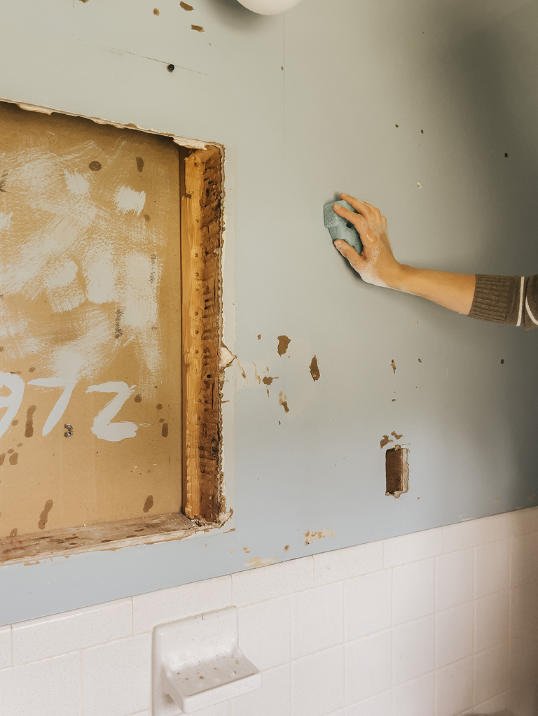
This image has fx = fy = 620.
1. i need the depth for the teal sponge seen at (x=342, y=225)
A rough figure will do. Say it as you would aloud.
One hundred centimetres
